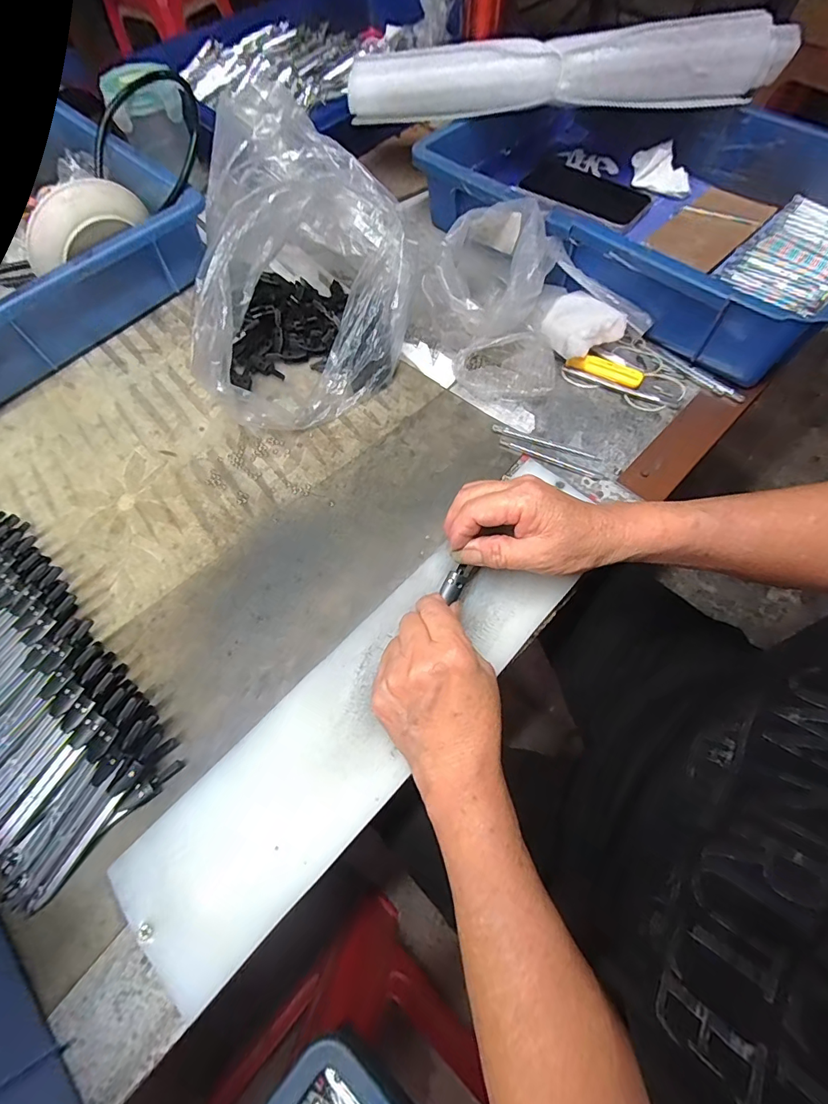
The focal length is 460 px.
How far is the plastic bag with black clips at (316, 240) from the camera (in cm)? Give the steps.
Endpoints: (287, 89), (245, 426)
Physical span ~ 30.7 cm
Apparent span = sqrt((287 - 245)**2 + (426 - 89)**2) = 340 px
Distance = focal length * physical span / apparent span = 460 * 30.7 / 340 = 41.5 cm
